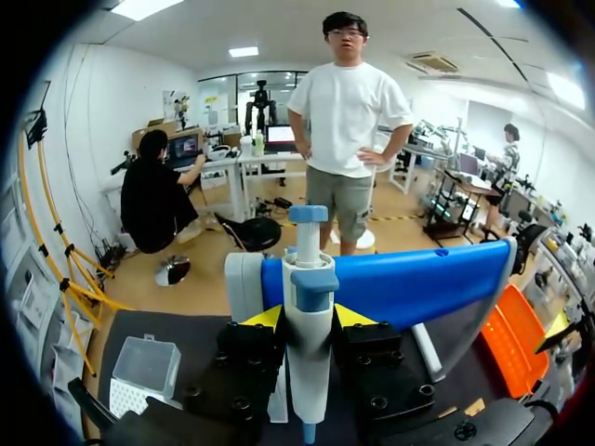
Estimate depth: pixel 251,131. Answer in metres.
Its depth is about 2.57 meters.

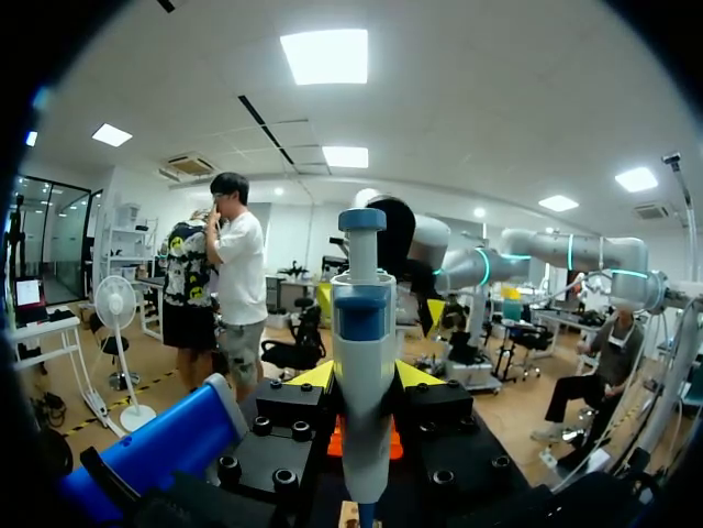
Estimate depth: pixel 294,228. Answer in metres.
Its depth is about 5.25 meters.

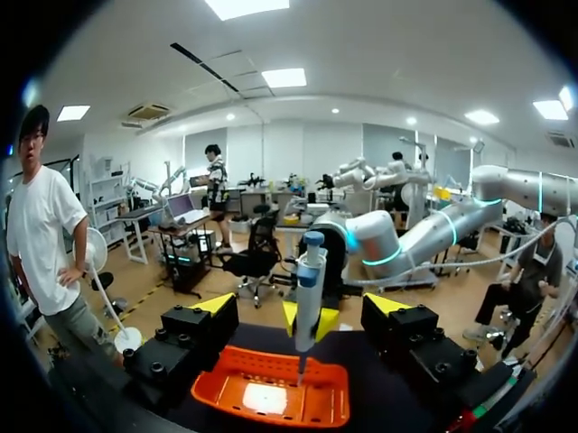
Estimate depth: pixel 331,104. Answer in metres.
Its depth is about 3.16 meters.

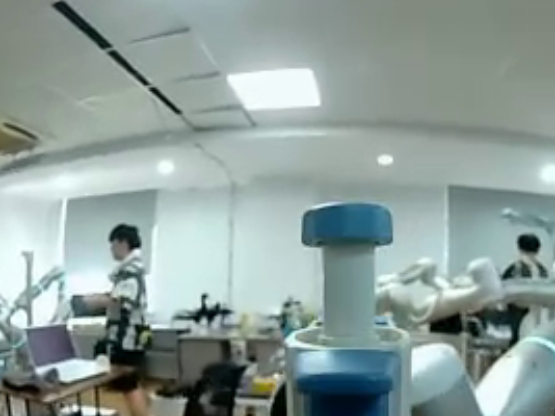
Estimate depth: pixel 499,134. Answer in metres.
Its depth is about 3.61 meters.

